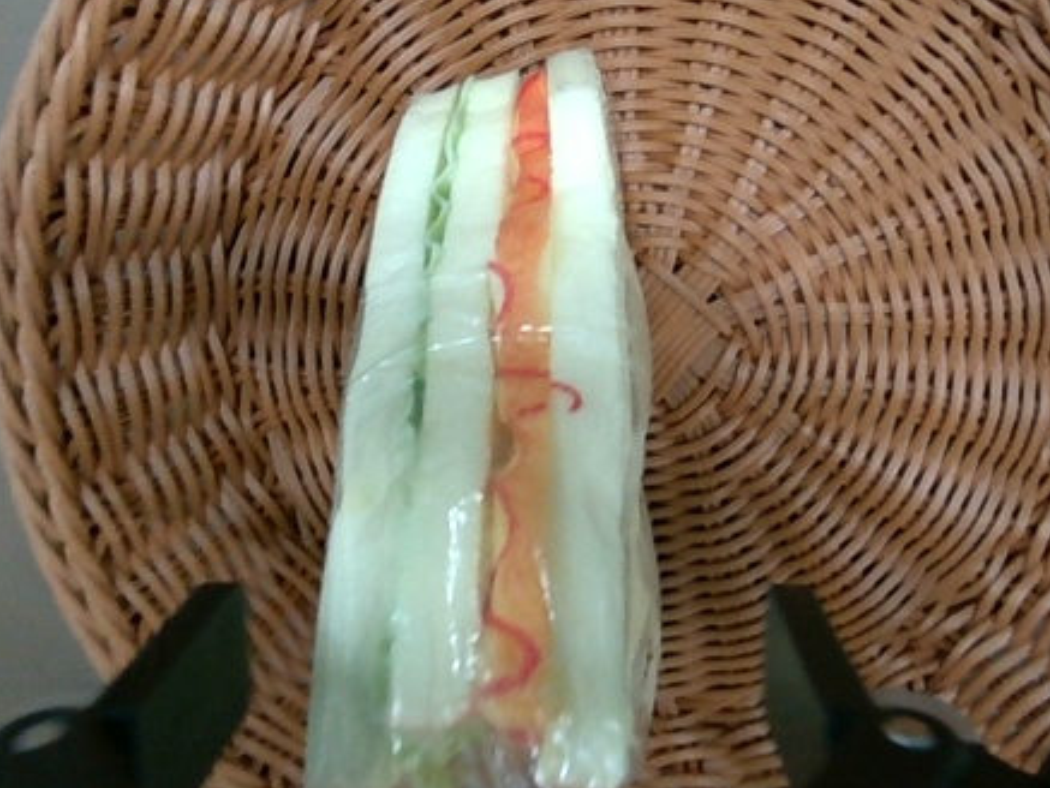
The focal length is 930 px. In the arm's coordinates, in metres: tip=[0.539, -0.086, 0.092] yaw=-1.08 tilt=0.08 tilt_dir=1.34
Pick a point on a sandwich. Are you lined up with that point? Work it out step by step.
Sandwich: at (491, 460)
Going straight down, the gripper lands at: (514, 603)
Gap right in the picture ~ -0.002 m
Gap up in the picture ~ 0.028 m
Picture right, in the arm's axes = (cos(yaw), sin(yaw)) = (cos(-1.08), sin(-1.08)) = (0.471, -0.882)
Picture up, in the arm's axes = (-sin(yaw), cos(yaw)) = (0.882, 0.471)
Move = gap right * picture right + gap up * picture up = -0.002 * (0.471, -0.882) + 0.028 * (0.882, 0.471) = (0.024, 0.015) m
New position = tip + move = (0.539, -0.086) + (0.024, 0.015) = (0.563, -0.071) m
Distance to move = sqrt(0.024**2 + 0.015**2) = 0.028 m
Lined up (within 0.02 m)? 0.028 >= 0.02, so no
